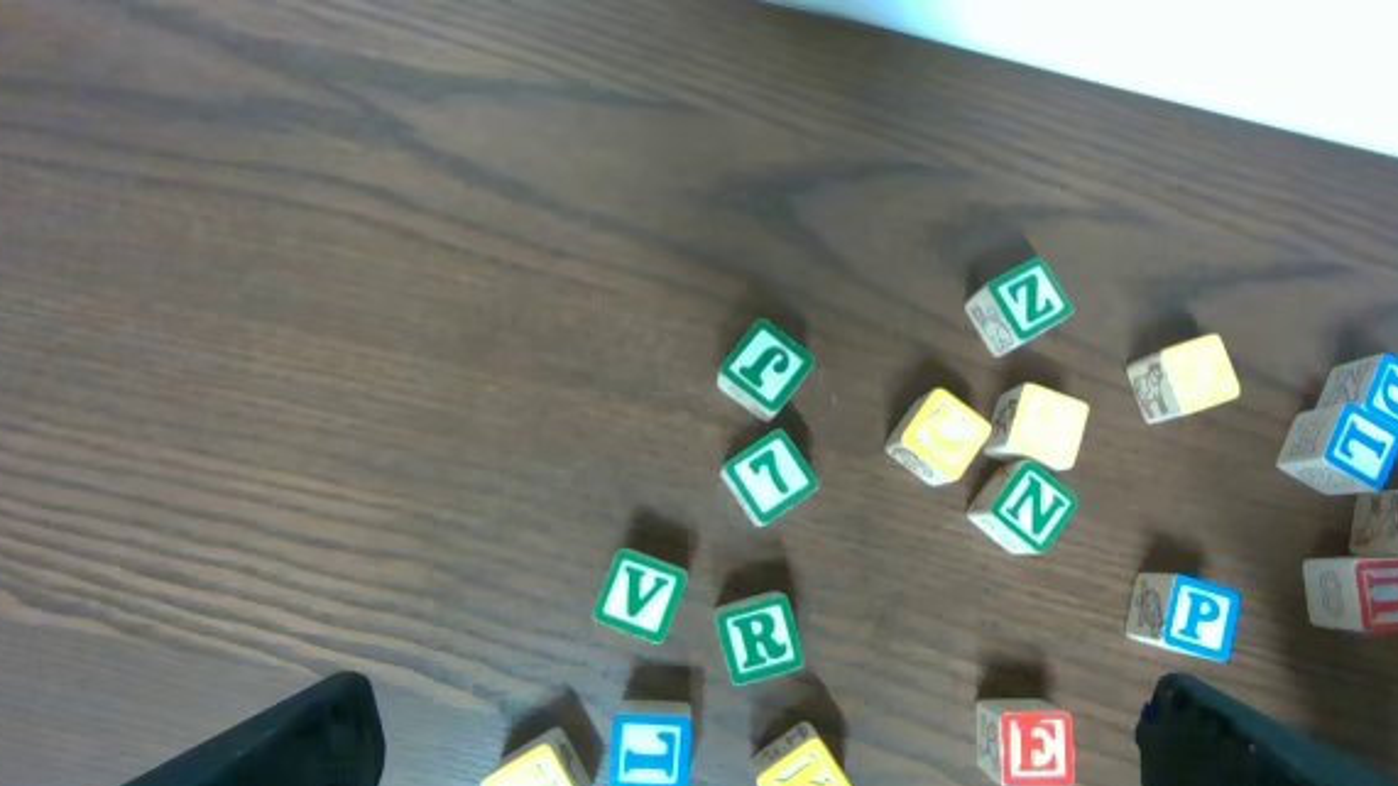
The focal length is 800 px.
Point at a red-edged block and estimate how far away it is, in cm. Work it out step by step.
Location: (1027, 757)
Edge pixels: (978, 744), (1073, 744)
Apparent size = 1073 - 978 = 95 px
True size: about 3.8 cm
Distance = focal length * true size / apparent size = 800 * 3.8 / 95 = 32.0 cm
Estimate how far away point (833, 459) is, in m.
0.362
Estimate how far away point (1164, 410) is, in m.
0.361
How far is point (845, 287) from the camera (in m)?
0.374
